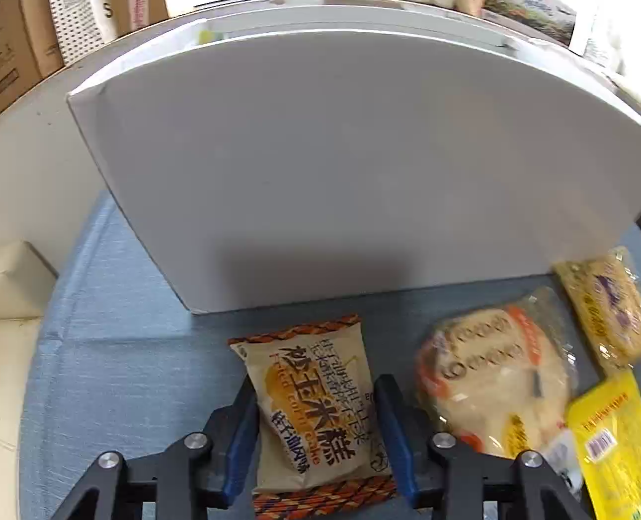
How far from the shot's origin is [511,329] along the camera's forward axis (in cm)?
11.9

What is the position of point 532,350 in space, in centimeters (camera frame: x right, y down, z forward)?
(9.8, 3.8, 11.2)

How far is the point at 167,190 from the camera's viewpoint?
0.287ft

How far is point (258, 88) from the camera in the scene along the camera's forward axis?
68mm

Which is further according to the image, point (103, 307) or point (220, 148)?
point (103, 307)

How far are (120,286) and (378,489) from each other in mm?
178

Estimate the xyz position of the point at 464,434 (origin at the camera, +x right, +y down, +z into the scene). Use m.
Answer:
(0.055, 0.064, 0.092)

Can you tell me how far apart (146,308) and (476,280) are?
7.24 inches

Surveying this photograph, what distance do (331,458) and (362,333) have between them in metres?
0.06

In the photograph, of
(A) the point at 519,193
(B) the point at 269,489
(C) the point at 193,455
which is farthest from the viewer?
(A) the point at 519,193

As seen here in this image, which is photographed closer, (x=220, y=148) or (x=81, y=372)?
(x=220, y=148)

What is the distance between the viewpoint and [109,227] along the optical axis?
0.646 ft

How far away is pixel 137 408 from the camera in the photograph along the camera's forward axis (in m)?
0.12

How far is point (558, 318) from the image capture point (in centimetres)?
13.9

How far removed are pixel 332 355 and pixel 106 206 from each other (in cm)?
23.5

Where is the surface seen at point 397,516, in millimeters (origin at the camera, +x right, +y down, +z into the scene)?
(31, 100, 86)

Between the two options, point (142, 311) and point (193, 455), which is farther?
point (142, 311)

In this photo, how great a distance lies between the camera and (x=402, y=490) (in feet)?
0.21

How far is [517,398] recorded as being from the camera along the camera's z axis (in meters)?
0.10

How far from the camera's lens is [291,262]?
4.90 inches

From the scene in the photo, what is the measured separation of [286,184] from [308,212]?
0.01 metres

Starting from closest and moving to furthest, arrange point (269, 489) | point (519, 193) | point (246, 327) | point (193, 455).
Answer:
point (193, 455) < point (269, 489) < point (519, 193) < point (246, 327)

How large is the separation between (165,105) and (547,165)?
0.13m
